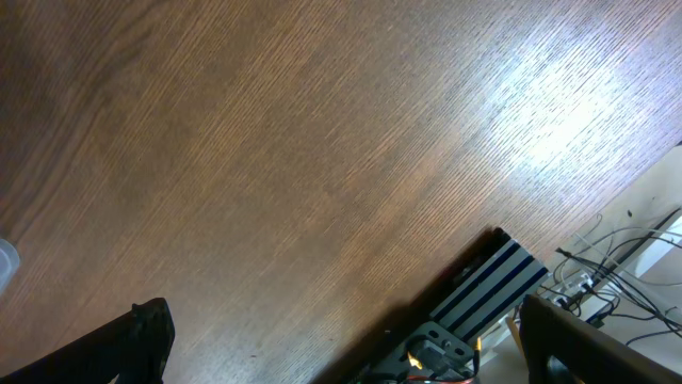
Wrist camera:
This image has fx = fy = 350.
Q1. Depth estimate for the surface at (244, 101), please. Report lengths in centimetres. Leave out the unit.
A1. 26.7

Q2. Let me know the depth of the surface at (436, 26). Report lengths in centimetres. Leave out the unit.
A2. 25.1

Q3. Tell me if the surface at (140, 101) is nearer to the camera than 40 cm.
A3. yes

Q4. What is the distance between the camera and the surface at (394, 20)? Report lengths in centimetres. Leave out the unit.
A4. 24.9

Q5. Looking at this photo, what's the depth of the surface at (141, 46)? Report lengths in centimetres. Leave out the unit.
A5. 25.1

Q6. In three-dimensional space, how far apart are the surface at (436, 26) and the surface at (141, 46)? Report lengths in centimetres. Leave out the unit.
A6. 21.6

